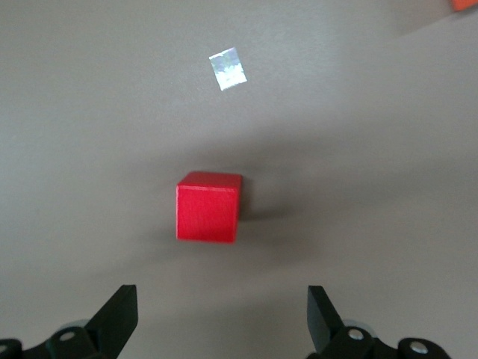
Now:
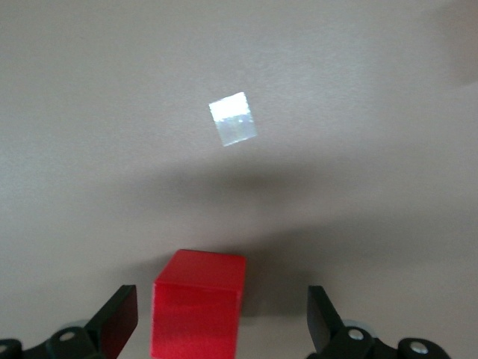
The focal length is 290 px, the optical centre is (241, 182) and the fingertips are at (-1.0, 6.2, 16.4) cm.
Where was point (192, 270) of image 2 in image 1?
[203, 181]
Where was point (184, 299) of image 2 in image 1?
[198, 196]
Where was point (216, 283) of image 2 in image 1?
[221, 186]
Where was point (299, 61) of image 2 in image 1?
[277, 21]
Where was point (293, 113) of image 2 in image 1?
[273, 62]
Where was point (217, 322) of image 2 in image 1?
[222, 212]
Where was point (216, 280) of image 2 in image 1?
[220, 185]
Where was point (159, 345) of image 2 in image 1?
[182, 229]
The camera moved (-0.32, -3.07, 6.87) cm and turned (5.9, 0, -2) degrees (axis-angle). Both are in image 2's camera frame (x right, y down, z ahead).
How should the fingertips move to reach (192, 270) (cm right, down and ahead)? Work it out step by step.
In image 1: (203, 181)
Lens distortion: small
Corrected for the turn = (203, 181) rotated by (-5.9, 0, 2) degrees = (202, 210)
Parallax in y = 210 - 270 = -60 px
Pixels from centre = 210 - 182 = 28 px
Depth = (focal length * move down - pixels from centre * move ahead) / parallax = (290 * (-3.07) - 28 * 6.87) / (-60) = (-890.3 - 192.36) / (-60) = -1082.66 / (-60) = 18.0 cm
Right of the camera = (x - centre x) * depth / focal length = (192 - 241) * 18.0 / 290 = -3.0 cm
Down from the camera = (y - centre y) * depth / focal length = (270 - 182) * 18.0 / 290 = 5.5 cm
Offset = (right, down, depth) - fingertips = (-3.0, 5.5, 18.0) - (-1.0, 6.2, 16.4) = (-2.0, -0.7, 1.6) cm
Between the fingers? no
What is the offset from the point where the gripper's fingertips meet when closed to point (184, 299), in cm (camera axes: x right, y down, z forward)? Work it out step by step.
In image 1: (198, 196)
Lens distortion: small
Corrected for the turn = (198, 196) rotated by (-5.9, 0, 2) degrees = (197, 225)
Parallax in y = 225 - 299 = -74 px
Pixels from centre = 225 - 182 = 43 px
Depth = (focal length * move down - pixels from centre * move ahead) / parallax = (290 * (-3.07) - 43 * 6.87) / (-74) = (-890.3 - 295.41) / (-74) = -1185.71 / (-74) = 16.0 cm
Right of the camera = (x - centre x) * depth / focal length = (184 - 241) * 16.0 / 290 = -3.1 cm
Down from the camera = (y - centre y) * depth / focal length = (299 - 182) * 16.0 / 290 = 6.5 cm
Offset = (right, down, depth) - fingertips = (-3.1, 6.5, 16.0) - (-1.0, 6.2, 16.4) = (-2.1, 0.3, -0.4) cm
Between the fingers? maybe
